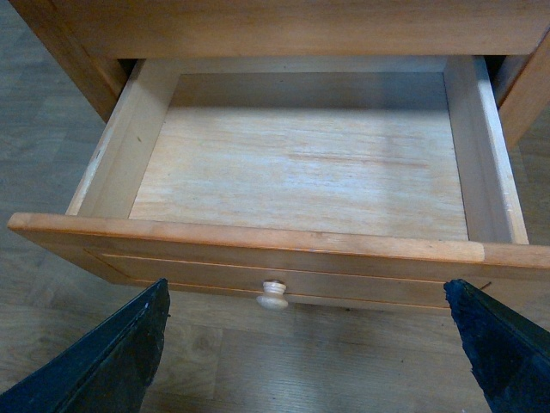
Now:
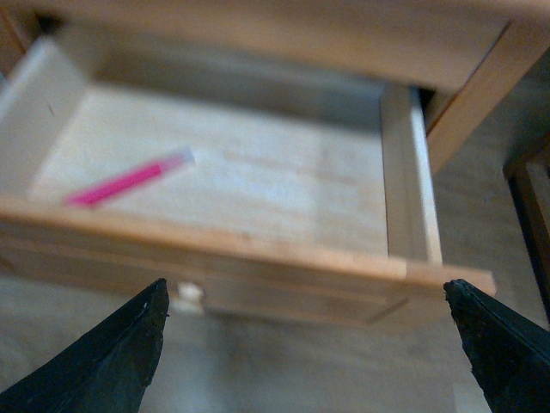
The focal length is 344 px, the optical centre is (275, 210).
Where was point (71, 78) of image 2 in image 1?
[151, 108]
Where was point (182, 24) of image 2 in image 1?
[239, 44]
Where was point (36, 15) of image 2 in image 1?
[117, 59]
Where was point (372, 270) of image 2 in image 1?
[446, 256]
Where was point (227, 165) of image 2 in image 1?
[294, 166]
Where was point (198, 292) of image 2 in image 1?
[281, 287]
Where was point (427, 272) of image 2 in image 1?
[508, 252]
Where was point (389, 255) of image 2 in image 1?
[469, 237]
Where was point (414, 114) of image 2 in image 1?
[482, 87]
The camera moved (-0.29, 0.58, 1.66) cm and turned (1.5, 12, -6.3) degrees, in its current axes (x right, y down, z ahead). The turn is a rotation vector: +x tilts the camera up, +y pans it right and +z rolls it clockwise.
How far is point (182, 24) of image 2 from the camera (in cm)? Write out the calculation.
In image 1: (239, 44)
Lens distortion: small
With the camera's turn undone = (239, 44) rotated by (-1.5, -12, 6.3) degrees = (183, 42)
Disparity in y = 42 - 24 = 18 px
Pixels from centre = 42 - 210 = -168 px
Depth = (focal length * move down - pixels from centre * move ahead) / disparity = (344 * 0.58 - (-168) * 1.66) / 18 = (199.52 - (-278.88)) / 18 = 478.4 / 18 = 26.6 cm
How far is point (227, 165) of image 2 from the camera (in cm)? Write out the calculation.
In image 1: (294, 166)
Lens distortion: small
With the camera's turn undone = (294, 166) rotated by (-1.5, -12, 6.3) degrees = (226, 173)
Disparity in y = 173 - 165 = 8 px, too small to triangulate
Depth by eye ≈ 33.7 cm
